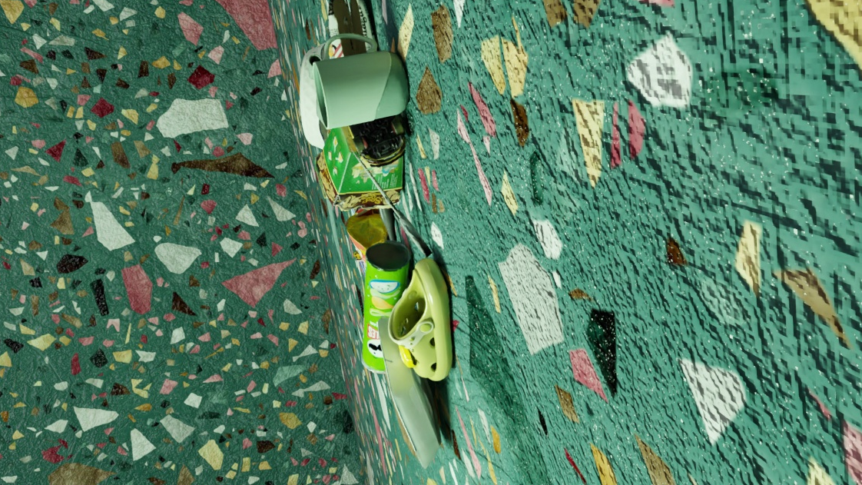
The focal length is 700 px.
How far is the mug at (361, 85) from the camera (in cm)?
88.1
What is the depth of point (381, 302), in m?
1.10
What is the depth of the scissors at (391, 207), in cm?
94.0
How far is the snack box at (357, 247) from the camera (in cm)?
147.2
